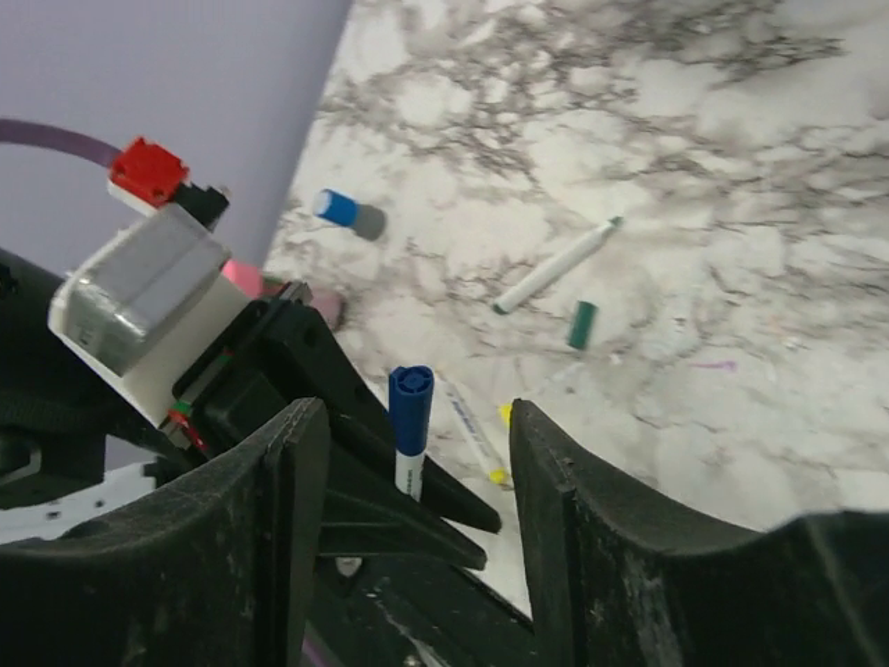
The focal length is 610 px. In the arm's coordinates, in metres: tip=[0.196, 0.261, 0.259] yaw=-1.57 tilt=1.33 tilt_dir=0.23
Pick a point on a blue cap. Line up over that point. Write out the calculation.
Blue cap: at (411, 381)
Spot straight below the gripper: (753, 489)
Offset right in the image ≈ -0.021 m
Offset up in the image ≈ 0.016 m
Image right, in the arm's axes = (cos(yaw), sin(yaw)) = (cos(-1.57), sin(-1.57)) = (0.001, -1.000)
Image up, in the arm's axes = (-sin(yaw), cos(yaw)) = (1.000, 0.001)
Move = offset right * image right + offset up * image up = -0.021 * (0.001, -1.000) + 0.016 * (1.000, 0.001) = (0.016, 0.021) m
Target = tip + move = (0.196, 0.261) + (0.016, 0.021) = (0.212, 0.282) m
Length of the move = sqrt(0.016^2 + 0.021^2) = 0.026 m
Lined up to begin with (within 0.02 m)? 0.026 >= 0.02, so no
